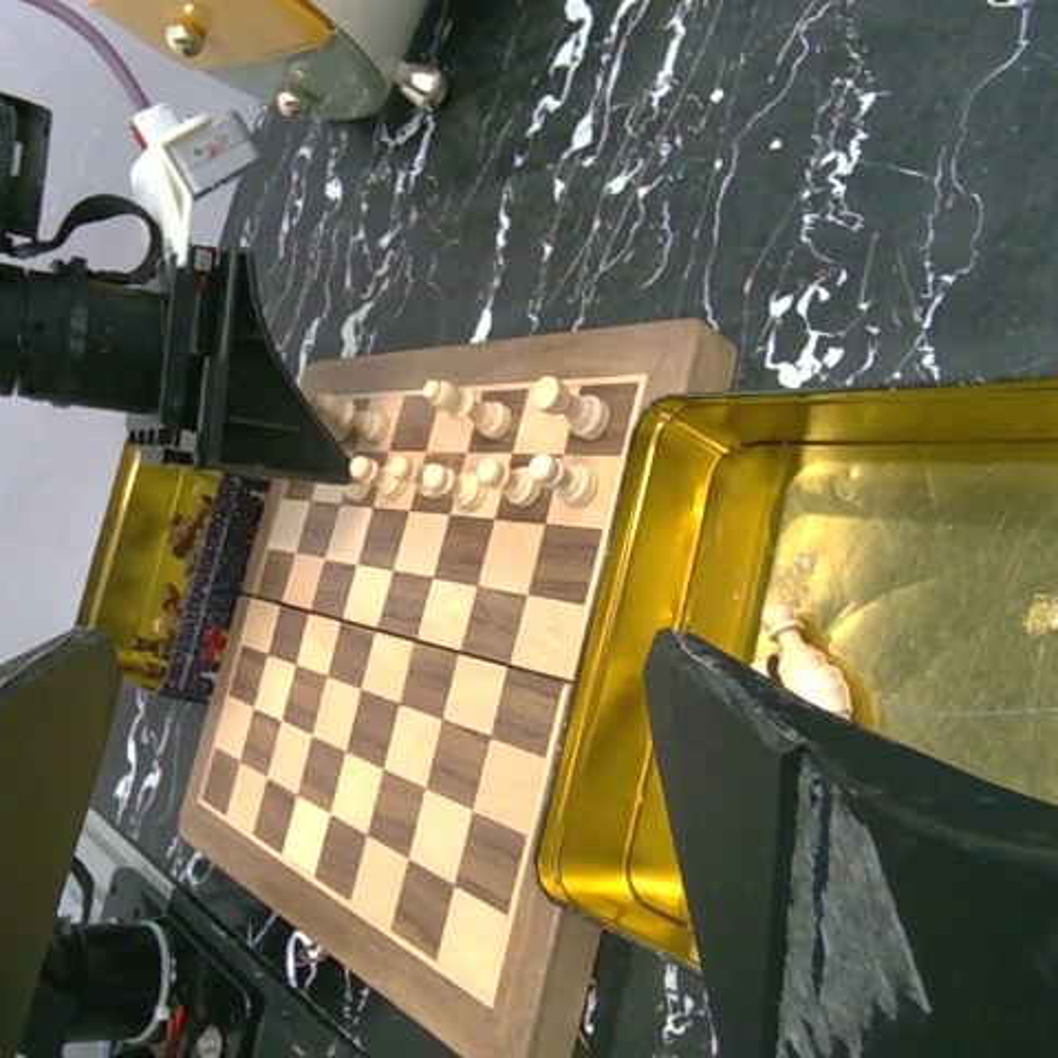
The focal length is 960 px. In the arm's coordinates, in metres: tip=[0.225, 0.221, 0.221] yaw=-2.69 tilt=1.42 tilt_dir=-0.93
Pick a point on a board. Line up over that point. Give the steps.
Board: pixel (413, 616)
Going straight down, the gripper lands at: (943, 801)
Gap right in the picture ~ -0.200 m
Gap up in the picture ~ 0.110 m
Picture right, in the arm's axes = (cos(yaw), sin(yaw)) = (cos(-2.69), sin(-2.69)) = (-0.900, -0.436)
Picture up, in the arm's axes = (-sin(yaw), cos(yaw)) = (0.436, -0.900)
Move = gap right * picture right + gap up * picture up = -0.200 * (-0.900, -0.436) + 0.110 * (0.436, -0.900) = (0.228, -0.012) m
Target = tip + move = (0.225, 0.221) + (0.228, -0.012) = (0.453, 0.209) m
Length of the move = sqrt(0.228**2 + (-0.012)**2) = 0.228 m
Lined up already (within 0.02 m)? 0.228 >= 0.02, so no
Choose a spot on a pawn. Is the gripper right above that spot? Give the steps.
Pawn: pixel (556, 397)
Going straight down, the gripper lands at: (943, 801)
Gap right in the picture ~ -0.083 m
Gap up in the picture ~ 0.155 m
Picture right, in the arm's axes = (cos(yaw), sin(yaw)) = (cos(-2.69), sin(-2.69)) = (-0.900, -0.436)
Picture up, in the arm's axes = (-sin(yaw), cos(yaw)) = (0.436, -0.900)
Move = gap right * picture right + gap up * picture up = -0.083 * (-0.900, -0.436) + 0.155 * (0.436, -0.900) = (0.142, -0.103) m
Target = tip + move = (0.225, 0.221) + (0.142, -0.103) = (0.367, 0.118) m
Length of the move = sqrt(0.142**2 + (-0.103)**2) = 0.175 m
Lined up (within 0.02 m)? 0.175 >= 0.02, so no
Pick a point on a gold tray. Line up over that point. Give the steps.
Gold tray: pixel (1003, 527)
Going straight down, the gripper lands at: (943, 801)
Gap right in the picture ~ 0.035 m
Gap up in the picture ~ 0.072 m
Picture right, in the arm's axes = (cos(yaw), sin(yaw)) = (cos(-2.69), sin(-2.69)) = (-0.900, -0.436)
Picture up, in the arm's axes = (-sin(yaw), cos(yaw)) = (0.436, -0.900)
Move = gap right * picture right + gap up * picture up = 0.035 * (-0.900, -0.436) + 0.072 * (0.436, -0.900) = (0.000, -0.080) m
Target = tip + move = (0.225, 0.221) + (0.000, -0.080) = (0.225, 0.141) m
Length of the move = sqrt(0.000**2 + (-0.080)**2) = 0.080 m
Lined up already (within 0.02 m)? 0.080 >= 0.02, so no
